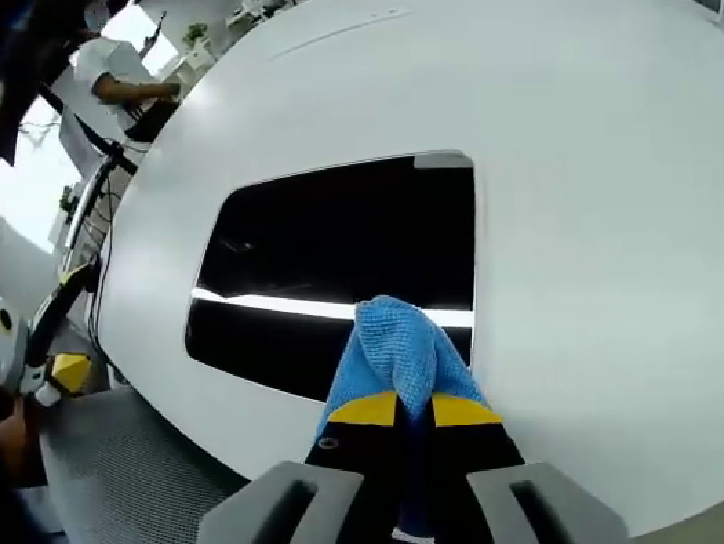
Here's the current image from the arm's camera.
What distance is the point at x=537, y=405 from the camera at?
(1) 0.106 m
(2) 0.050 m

(1)

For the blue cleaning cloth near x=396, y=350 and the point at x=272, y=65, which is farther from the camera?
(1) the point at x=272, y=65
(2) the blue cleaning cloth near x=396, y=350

(1)

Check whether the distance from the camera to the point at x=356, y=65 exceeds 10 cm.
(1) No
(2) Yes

(2)

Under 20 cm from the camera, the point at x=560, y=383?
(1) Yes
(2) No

(1)

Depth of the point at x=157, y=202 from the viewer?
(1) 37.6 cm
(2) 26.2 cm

(1)

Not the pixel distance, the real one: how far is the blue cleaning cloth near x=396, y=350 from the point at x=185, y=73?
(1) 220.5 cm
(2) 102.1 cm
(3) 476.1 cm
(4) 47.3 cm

(3)

